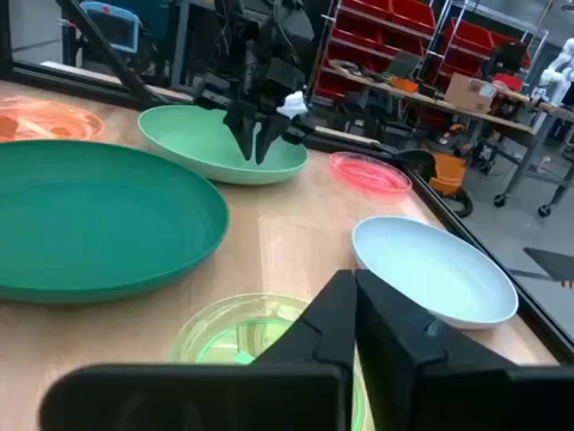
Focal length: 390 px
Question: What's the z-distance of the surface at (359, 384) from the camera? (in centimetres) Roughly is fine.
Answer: 25 cm.

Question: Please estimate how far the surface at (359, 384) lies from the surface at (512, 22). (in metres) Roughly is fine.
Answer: 4.14 m.

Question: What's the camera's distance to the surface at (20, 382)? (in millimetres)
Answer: 215 mm.

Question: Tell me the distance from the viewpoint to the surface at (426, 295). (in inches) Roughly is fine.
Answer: 14 in.

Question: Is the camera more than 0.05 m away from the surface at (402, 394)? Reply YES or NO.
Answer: YES.

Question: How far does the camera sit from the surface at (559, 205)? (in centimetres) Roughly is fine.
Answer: 351 cm.

